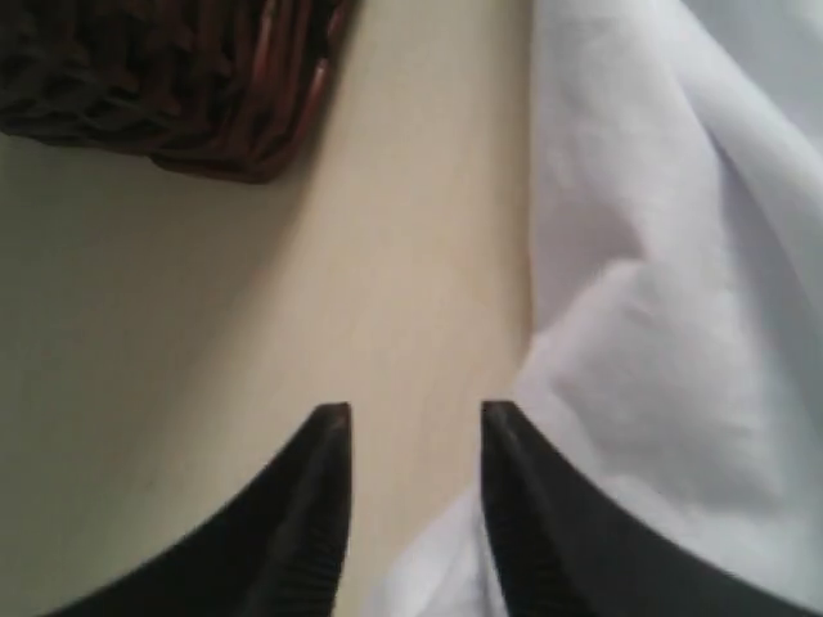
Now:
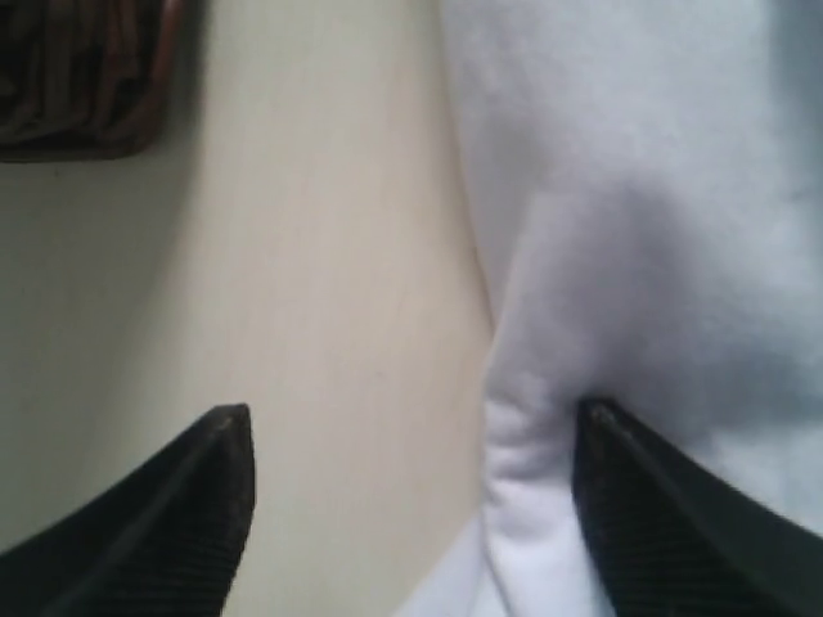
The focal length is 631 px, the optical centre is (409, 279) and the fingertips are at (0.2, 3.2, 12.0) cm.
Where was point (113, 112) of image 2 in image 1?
[263, 154]
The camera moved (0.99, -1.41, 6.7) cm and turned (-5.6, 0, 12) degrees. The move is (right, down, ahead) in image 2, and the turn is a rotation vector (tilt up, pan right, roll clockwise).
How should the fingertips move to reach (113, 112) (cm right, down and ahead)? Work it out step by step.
In image 1: (263, 154)
Lens distortion: small
Corrected for the turn = (263, 154) rotated by (5.6, 0, -12) degrees = (230, 123)
Disparity in x = 230 - 113 = 117 px
Pixels from centre = 230 - 409 = -179 px
Depth = (focal length * move right - pixels from centre * move ahead) / disparity = (631 * 0.99 - (-179) * 6.7) / 117 = (624.69 - (-1199.3)) / 117 = 1823.99 / 117 = 15.6 cm
Right of the camera = (x - centre x) * depth / focal length = (113 - 409) * 15.6 / 631 = -7.3 cm
Down from the camera = (y - centre y) * depth / focal length = (112 - 279) * 15.6 / 631 = -4.1 cm
Offset = (right, down, depth) - fingertips = (-7.3, -4.1, 15.6) - (0.2, 3.2, 12.0) = (-7.5, -7.3, 3.6) cm
Between the fingers? no
